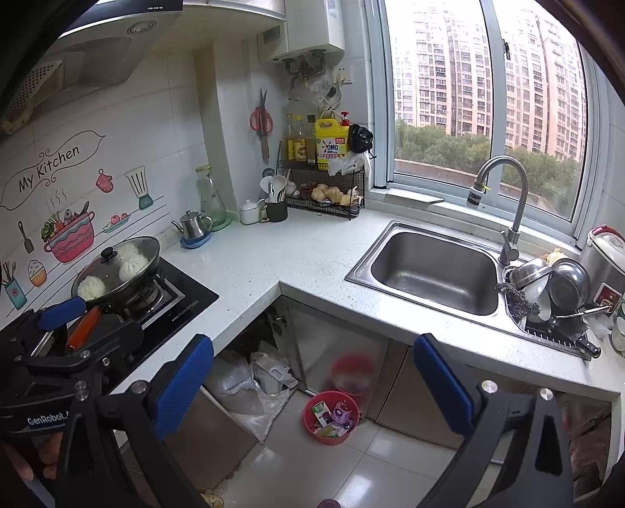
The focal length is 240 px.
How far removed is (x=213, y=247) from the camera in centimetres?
79.5

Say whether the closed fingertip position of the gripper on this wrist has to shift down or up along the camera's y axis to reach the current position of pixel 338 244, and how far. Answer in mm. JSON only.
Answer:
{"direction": "up", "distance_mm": 105}

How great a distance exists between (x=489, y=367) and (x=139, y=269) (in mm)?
823

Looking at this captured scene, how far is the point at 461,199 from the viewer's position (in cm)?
79.4

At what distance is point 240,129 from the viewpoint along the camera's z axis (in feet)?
2.600

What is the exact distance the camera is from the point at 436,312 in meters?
0.485

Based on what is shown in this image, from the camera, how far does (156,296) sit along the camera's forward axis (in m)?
0.568

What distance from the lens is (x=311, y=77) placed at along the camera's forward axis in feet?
2.315

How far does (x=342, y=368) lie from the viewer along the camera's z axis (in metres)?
0.731

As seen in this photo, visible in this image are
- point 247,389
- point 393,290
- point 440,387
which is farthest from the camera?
point 247,389

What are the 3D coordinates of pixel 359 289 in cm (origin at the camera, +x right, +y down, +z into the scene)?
(10.9, 5.7, 57.2)

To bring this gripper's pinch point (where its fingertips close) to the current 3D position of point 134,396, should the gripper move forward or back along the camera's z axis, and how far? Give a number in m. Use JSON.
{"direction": "back", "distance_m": 0.076}

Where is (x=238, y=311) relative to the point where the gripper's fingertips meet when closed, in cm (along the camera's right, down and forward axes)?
(-18.1, 7.1, 41.0)

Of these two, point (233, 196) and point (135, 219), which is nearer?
point (135, 219)

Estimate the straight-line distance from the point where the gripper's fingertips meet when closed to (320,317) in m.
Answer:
0.497

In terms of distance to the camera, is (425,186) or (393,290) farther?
(425,186)

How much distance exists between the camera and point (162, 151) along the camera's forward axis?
68.4 cm

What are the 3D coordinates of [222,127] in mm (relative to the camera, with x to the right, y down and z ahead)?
(-343, -516, 729)

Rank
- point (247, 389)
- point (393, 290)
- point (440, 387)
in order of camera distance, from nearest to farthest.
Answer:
point (440, 387), point (393, 290), point (247, 389)

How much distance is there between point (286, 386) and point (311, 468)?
40.9cm

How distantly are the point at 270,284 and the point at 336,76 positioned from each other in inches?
31.40

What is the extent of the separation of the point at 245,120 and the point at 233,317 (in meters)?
0.750

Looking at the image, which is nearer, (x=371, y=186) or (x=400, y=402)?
(x=400, y=402)

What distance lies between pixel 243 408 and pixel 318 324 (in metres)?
0.513

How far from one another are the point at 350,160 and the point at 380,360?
66.4 cm

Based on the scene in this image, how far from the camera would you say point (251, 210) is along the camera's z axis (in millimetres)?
888

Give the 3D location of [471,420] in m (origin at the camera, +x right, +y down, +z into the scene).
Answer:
(0.049, 0.049, 0.051)
